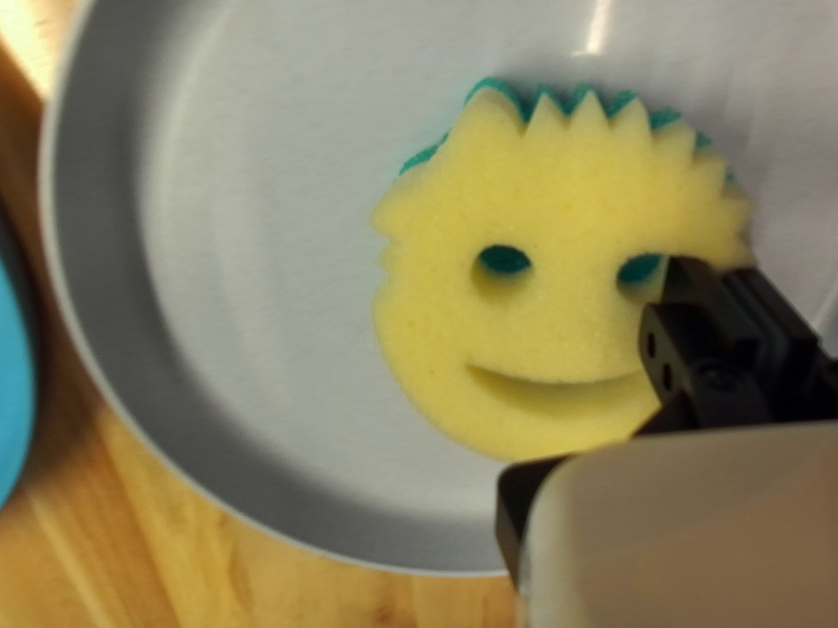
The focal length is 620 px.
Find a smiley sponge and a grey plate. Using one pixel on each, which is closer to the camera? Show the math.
Smiley sponge: at (538, 214), depth ≈ 14.4 cm
Grey plate: at (247, 110), depth ≈ 16.6 cm
Depths: 14.4 < 16.6
Closer to the camera: smiley sponge
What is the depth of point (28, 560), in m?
0.251
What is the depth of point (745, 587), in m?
0.061
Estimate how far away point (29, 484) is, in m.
0.230
